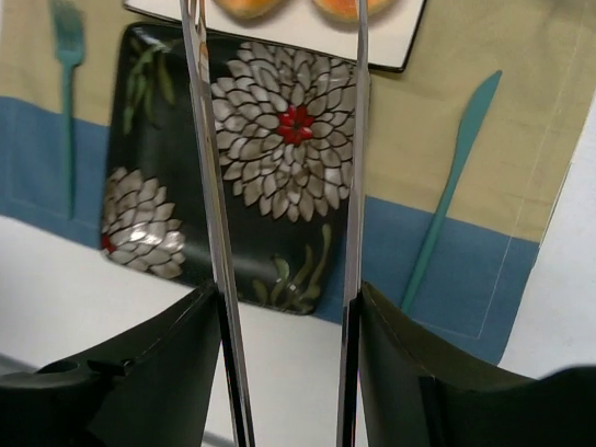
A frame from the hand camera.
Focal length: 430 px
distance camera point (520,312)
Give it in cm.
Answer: Roughly 31.7 cm.
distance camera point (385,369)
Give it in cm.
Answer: Roughly 9.1 cm.
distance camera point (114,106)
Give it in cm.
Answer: Roughly 33.9 cm.
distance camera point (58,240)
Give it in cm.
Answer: Roughly 39.9 cm.
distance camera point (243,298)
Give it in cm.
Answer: Roughly 34.3 cm.
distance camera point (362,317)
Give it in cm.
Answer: Roughly 12.5 cm.
